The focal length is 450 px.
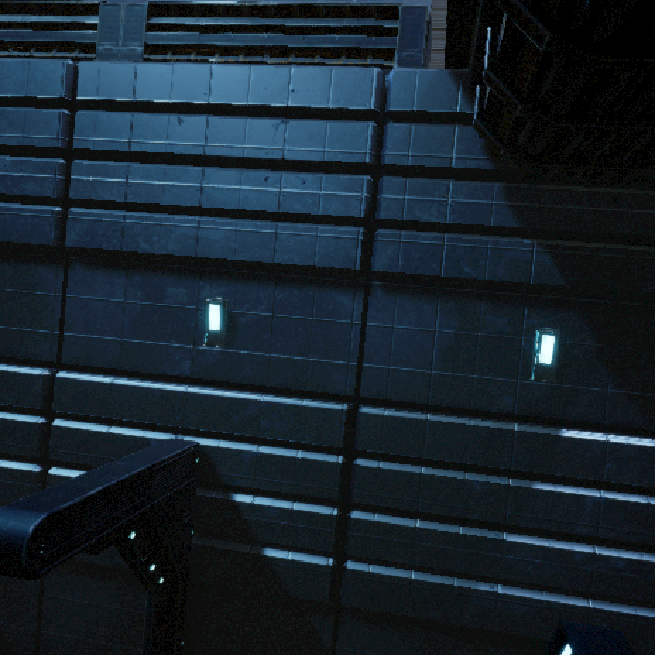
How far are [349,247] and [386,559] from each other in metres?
5.56

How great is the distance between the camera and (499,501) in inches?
291

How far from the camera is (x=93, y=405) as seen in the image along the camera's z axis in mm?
9146

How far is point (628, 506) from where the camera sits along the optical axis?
6913mm

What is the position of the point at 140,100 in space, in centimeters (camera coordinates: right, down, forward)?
(-343, -423, 900)

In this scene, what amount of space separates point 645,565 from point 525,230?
5909 millimetres

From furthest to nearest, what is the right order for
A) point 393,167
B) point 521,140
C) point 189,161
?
point 189,161
point 393,167
point 521,140

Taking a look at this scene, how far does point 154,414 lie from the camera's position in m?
8.86

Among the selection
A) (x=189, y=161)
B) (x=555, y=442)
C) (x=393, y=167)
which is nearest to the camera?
(x=555, y=442)

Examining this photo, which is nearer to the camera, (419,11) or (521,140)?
(521,140)

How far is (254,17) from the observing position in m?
9.04

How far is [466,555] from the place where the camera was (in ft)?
24.6

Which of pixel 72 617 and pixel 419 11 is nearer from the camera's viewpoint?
pixel 419 11

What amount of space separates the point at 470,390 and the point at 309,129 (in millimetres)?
5461

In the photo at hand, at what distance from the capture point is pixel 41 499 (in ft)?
18.8

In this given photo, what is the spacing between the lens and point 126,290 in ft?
30.4

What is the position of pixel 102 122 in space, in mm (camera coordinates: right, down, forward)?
(-4189, -3871, 9167)

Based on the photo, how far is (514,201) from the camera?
741 centimetres

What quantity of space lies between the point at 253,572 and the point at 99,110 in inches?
361

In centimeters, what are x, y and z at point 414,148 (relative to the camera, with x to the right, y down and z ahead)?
(154, -310, 781)

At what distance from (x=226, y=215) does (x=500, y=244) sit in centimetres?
502

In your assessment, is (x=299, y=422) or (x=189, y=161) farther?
(x=189, y=161)

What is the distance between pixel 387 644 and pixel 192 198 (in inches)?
351
